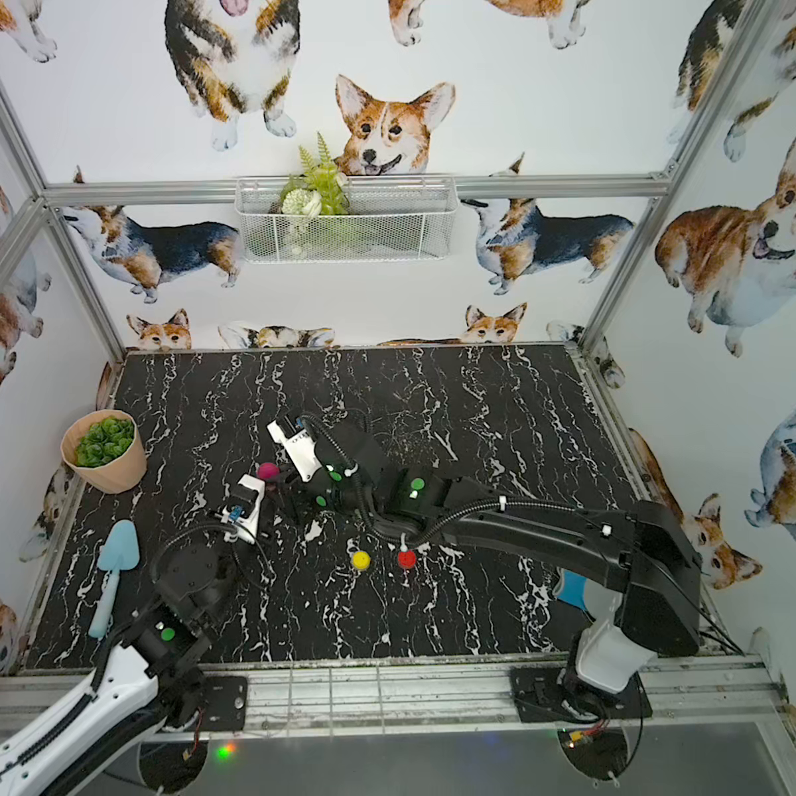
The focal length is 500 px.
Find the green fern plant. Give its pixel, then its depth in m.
(320, 189), 0.840 m
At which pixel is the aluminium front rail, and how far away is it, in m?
(476, 705), 0.756 m
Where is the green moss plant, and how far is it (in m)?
(107, 438), 0.927 m
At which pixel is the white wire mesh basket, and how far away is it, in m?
(412, 216), 0.863 m
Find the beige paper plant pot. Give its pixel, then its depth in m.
(114, 475), 0.905 m
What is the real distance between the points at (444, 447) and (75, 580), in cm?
75.0
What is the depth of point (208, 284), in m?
1.139
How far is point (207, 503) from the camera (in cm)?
97.5
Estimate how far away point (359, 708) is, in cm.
75.2
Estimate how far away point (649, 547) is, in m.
0.498
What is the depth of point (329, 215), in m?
0.857
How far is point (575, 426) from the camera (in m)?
1.093
